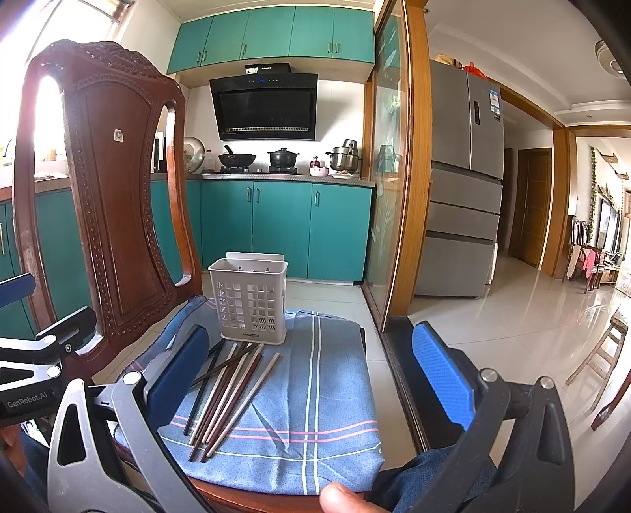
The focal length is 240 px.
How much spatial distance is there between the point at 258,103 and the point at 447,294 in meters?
2.168

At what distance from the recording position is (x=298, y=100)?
1.691m

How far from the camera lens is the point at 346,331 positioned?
498 millimetres

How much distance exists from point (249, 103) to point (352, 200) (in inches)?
47.50

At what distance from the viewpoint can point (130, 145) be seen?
302 mm

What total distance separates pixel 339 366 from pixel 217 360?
0.216 meters

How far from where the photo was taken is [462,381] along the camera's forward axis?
2.66 inches

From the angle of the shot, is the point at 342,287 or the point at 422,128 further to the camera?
the point at 342,287

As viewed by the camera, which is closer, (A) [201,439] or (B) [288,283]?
(A) [201,439]

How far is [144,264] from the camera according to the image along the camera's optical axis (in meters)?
0.354

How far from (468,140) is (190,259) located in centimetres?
186.4

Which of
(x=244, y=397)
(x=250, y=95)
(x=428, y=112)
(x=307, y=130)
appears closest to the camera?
(x=244, y=397)

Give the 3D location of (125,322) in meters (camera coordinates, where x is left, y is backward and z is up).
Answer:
(0.295, -0.293, -0.106)

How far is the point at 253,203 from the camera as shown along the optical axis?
1654mm

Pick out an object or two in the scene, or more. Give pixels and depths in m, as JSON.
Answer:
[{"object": "chopsticks", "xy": [225, 389], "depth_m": 0.314}, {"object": "cloth", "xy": [315, 374], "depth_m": 0.371}, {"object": "holder", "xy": [251, 300], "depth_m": 0.426}]

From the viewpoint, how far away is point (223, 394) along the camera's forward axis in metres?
0.303

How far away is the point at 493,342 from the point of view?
1.118 metres

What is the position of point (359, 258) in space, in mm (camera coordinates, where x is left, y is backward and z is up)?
(-353, -1770, -19)
